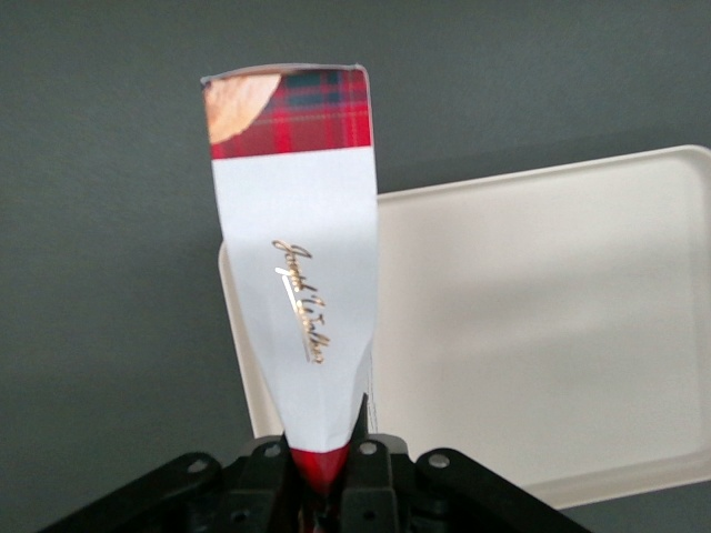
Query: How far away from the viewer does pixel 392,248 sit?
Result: 33.3 cm
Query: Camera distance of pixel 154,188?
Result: 31.8 cm
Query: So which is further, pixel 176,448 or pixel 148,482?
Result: pixel 176,448
